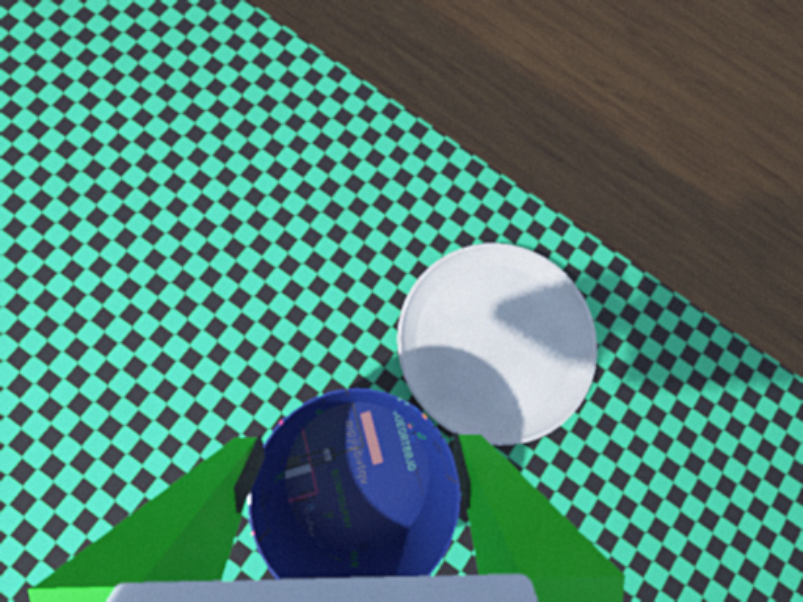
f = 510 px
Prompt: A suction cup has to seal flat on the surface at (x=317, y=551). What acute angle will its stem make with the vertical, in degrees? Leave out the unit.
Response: 84

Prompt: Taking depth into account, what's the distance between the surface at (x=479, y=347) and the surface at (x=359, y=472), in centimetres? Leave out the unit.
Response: 12

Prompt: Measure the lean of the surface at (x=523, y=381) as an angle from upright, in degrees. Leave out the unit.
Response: 90

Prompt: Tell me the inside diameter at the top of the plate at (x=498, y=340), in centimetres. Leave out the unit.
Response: 14

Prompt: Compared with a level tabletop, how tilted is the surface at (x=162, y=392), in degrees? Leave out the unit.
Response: 0

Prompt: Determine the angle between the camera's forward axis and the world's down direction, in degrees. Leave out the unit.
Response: 12

